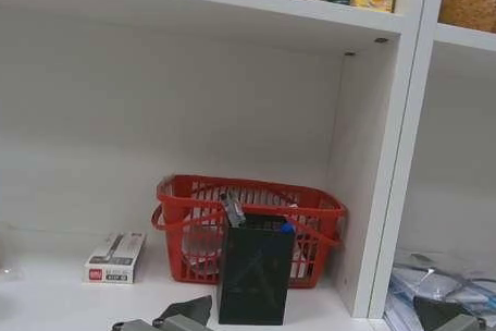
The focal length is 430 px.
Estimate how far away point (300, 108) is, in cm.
68.2
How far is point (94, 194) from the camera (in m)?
0.667
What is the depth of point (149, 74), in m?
0.639
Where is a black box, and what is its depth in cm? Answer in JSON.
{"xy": [251, 270], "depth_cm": 45.1}
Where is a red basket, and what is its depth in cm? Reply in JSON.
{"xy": [185, 204], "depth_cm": 50.3}
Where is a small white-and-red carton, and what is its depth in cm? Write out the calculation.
Position in the image: (116, 258)
Endpoints: (88, 258), (139, 258)
Apparent size = 139 - 88 = 51 px
Physical size ≈ 6.1 cm
Depth = focal length · physical size / apparent size = 430 · 6.1 / 51 = 51.4 cm
